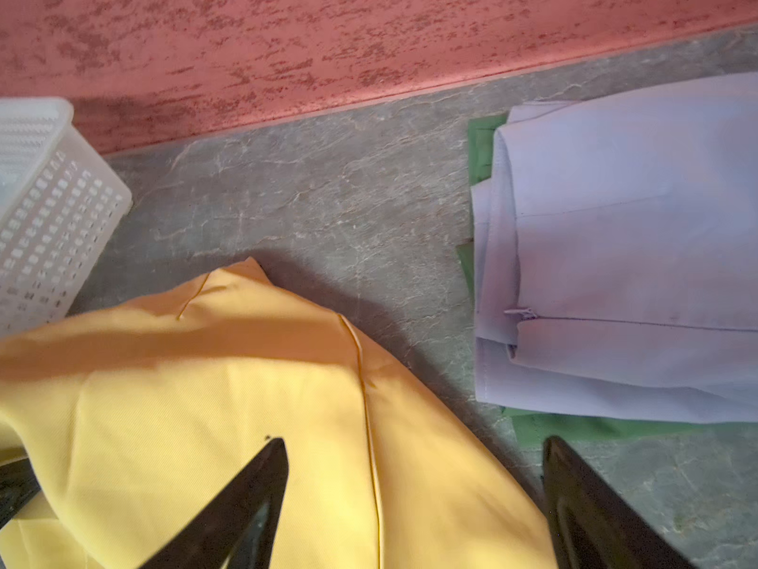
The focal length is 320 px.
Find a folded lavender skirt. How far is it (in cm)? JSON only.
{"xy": [673, 247], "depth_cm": 18.8}
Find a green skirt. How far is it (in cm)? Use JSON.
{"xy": [575, 428], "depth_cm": 20.7}
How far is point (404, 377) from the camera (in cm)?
22.1
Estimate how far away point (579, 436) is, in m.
0.207
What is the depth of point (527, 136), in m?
0.230
